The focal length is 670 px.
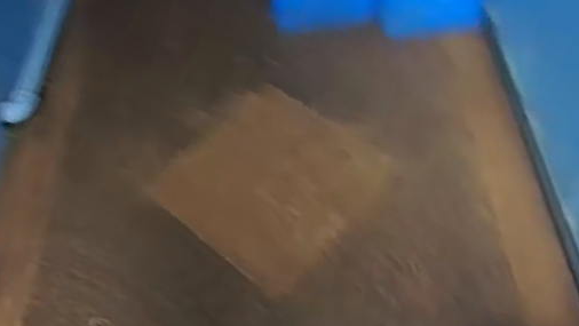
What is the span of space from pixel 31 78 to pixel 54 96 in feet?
0.817

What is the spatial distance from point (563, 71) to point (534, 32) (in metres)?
0.156

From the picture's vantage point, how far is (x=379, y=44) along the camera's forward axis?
202.4 cm

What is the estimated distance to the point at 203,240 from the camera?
1.627 m

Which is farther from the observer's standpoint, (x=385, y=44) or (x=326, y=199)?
(x=385, y=44)

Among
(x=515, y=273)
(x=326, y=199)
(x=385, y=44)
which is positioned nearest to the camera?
(x=515, y=273)

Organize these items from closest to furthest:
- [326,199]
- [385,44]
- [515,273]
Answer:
1. [515,273]
2. [326,199]
3. [385,44]

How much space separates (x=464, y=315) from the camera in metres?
1.439

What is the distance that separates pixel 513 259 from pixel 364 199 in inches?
14.70

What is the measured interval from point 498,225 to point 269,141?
23.89 inches

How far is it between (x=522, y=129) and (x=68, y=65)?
123.6 cm

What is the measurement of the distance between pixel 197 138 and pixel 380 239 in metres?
0.548

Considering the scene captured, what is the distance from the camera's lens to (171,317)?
1.542 metres

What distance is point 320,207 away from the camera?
164.4 cm

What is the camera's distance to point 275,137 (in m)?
1.749

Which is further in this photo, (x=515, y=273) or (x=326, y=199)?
(x=326, y=199)

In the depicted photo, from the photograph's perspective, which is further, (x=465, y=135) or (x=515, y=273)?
(x=465, y=135)

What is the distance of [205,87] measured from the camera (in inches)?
78.76

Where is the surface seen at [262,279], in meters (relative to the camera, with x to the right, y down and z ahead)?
(-0.061, 0.267, 1.557)

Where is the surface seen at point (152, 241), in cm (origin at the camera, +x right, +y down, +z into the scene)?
(-33.0, 18.9, 163.4)

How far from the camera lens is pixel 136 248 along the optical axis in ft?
5.338

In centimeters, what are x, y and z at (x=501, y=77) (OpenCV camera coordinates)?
(61.9, -25.1, 192.4)

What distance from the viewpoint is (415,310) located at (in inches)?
57.27
